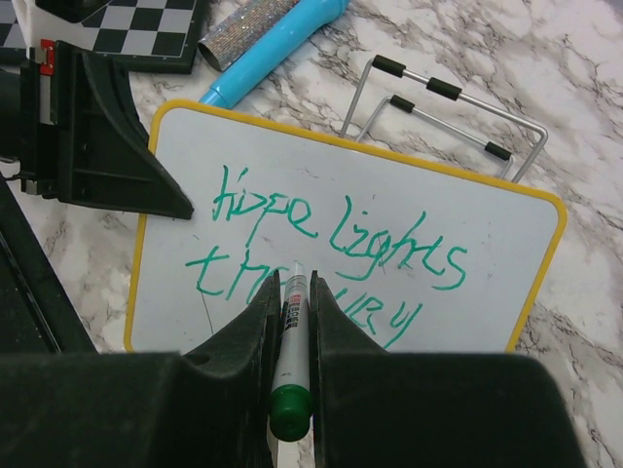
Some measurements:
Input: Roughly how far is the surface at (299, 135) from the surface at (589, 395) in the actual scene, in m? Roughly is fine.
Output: 0.33m
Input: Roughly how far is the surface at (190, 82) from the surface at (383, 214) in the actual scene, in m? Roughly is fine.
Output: 0.31m
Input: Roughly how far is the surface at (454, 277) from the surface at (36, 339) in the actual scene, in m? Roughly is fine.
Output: 0.38m
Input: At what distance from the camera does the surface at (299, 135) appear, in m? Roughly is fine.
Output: 0.27m
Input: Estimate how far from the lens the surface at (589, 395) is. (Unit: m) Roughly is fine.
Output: 0.33m
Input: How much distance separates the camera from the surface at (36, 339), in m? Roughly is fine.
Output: 0.36m
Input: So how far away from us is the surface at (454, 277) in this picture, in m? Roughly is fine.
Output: 0.28m
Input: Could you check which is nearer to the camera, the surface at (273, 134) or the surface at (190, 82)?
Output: the surface at (273, 134)
